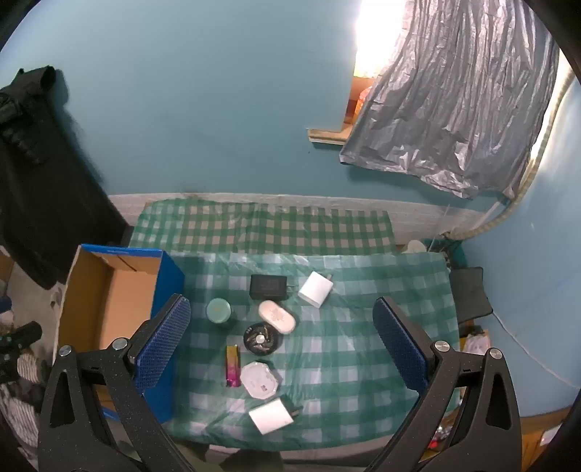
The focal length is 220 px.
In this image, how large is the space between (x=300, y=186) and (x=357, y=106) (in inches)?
15.30

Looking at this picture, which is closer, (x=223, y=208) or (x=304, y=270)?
(x=304, y=270)

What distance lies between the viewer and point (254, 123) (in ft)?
2.103

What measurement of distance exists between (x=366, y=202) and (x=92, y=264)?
99.2 cm

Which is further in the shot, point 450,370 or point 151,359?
point 151,359

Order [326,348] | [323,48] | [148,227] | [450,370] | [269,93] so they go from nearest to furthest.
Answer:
[450,370] < [326,348] < [323,48] < [269,93] < [148,227]

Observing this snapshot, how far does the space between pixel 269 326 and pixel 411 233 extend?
1.080 meters

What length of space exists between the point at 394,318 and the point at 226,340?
14.04 inches

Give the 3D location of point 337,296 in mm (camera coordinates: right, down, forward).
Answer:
(111, 122, 422)

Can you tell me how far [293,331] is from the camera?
385mm

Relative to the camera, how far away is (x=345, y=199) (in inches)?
36.39

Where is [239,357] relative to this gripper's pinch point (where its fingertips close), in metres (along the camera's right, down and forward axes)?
(-0.075, 0.184, 0.226)

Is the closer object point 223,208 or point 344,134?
point 344,134

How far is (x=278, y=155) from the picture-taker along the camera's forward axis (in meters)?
0.754

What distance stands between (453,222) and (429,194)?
0.372m

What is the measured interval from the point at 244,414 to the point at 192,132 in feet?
2.603

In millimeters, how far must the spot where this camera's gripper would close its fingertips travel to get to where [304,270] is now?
326

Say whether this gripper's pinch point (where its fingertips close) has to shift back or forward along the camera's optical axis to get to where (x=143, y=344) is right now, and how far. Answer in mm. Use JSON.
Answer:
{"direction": "back", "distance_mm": 61}

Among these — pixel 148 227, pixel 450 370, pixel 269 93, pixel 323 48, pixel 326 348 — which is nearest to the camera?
pixel 450 370

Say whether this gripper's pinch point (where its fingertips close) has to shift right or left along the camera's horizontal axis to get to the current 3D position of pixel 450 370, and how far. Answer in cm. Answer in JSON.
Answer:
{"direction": "right", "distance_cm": 5.7}

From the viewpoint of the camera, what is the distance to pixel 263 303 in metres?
0.388

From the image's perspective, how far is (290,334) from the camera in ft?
1.255

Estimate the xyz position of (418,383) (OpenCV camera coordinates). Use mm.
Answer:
(54, 59, 62)

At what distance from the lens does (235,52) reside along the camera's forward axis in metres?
0.433

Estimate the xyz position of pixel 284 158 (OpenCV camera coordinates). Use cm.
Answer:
(1.2, -27.2, 76.3)

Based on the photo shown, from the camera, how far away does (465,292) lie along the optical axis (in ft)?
2.631

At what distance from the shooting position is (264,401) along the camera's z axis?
313mm
